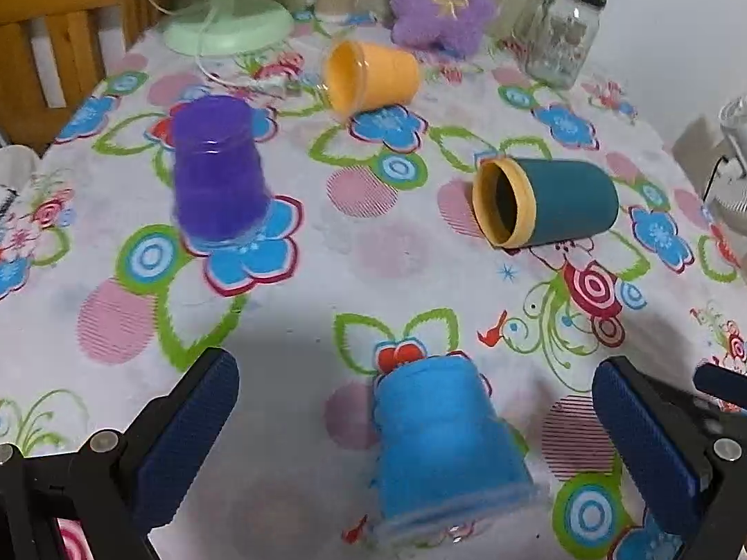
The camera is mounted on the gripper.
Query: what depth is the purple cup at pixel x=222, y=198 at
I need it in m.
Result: Roughly 0.240 metres.
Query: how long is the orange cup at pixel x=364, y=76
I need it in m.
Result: Roughly 0.089 metres.
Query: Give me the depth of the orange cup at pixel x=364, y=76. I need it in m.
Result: Roughly 0.337 metres.
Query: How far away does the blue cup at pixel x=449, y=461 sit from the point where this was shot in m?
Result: Roughly 0.147 metres.
